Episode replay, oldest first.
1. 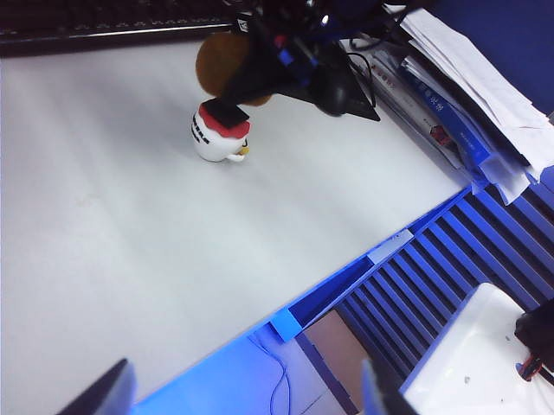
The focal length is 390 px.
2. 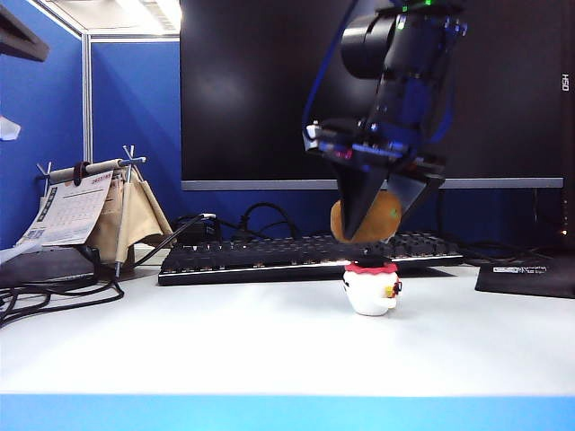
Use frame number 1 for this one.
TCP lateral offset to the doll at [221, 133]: Left by 5.2 cm.
